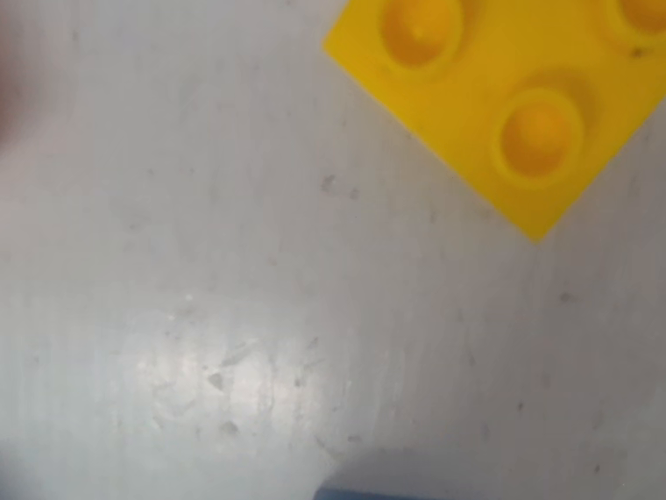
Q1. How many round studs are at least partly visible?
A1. Three round studs are at least partly visible.

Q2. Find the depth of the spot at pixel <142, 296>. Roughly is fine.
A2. Maybe 9 centimeters.

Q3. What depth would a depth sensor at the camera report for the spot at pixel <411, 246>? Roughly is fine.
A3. Close to 8 centimeters.

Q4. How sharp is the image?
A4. Soft and slightly blurry.

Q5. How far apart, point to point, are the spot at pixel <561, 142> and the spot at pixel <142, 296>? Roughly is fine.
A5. Just about 6 centimeters.

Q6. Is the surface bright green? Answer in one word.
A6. No

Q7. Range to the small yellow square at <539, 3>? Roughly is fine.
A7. Looks like 6 centimeters.

